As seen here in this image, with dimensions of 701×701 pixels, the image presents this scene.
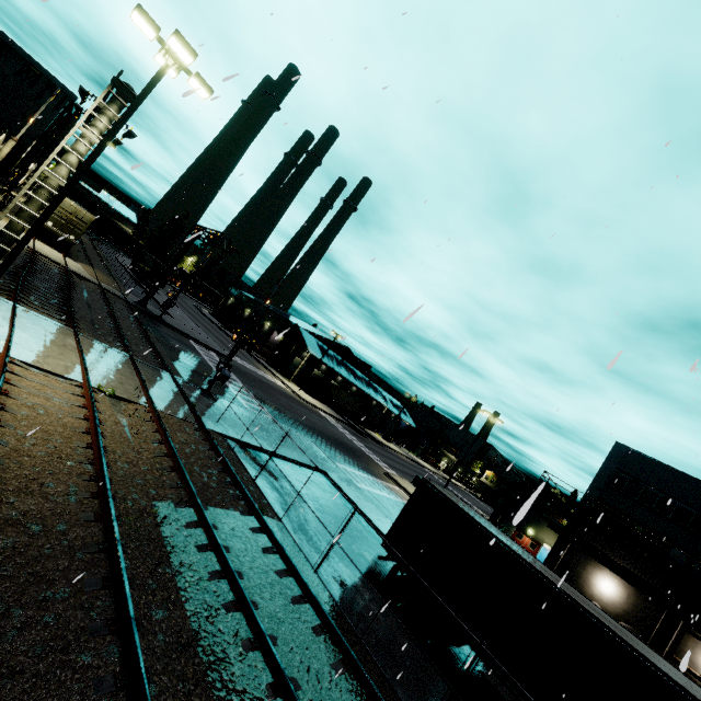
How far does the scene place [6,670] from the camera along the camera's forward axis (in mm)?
3891

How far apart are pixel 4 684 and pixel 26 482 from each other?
3535mm

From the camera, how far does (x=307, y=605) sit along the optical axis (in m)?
8.16

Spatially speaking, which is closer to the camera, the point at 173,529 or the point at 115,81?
the point at 173,529

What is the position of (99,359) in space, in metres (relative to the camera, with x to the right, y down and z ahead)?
(-9.88, 0.37, 13.77)

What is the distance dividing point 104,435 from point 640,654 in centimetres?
1395

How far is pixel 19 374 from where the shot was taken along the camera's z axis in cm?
943

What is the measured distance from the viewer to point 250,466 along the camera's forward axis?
1409cm

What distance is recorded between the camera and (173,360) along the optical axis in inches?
868

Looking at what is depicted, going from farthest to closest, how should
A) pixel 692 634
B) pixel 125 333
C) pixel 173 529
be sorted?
pixel 692 634, pixel 125 333, pixel 173 529

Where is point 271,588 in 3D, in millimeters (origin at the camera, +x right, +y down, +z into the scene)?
(-1796, 5387, 7926)

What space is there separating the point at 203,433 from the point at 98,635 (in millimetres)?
9270

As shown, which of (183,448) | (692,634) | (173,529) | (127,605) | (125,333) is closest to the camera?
(127,605)

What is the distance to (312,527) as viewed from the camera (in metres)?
13.4

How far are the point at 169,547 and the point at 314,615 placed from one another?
11.9 ft

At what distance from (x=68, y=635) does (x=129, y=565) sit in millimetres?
1523

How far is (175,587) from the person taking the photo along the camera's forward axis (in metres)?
6.45

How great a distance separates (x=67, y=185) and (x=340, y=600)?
1375cm

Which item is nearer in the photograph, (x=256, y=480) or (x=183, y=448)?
(x=183, y=448)

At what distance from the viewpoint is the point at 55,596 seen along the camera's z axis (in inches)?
193

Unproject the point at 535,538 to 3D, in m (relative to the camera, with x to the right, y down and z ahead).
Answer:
(21.28, 21.66, 40.41)

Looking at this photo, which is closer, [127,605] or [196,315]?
[127,605]

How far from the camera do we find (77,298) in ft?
68.0
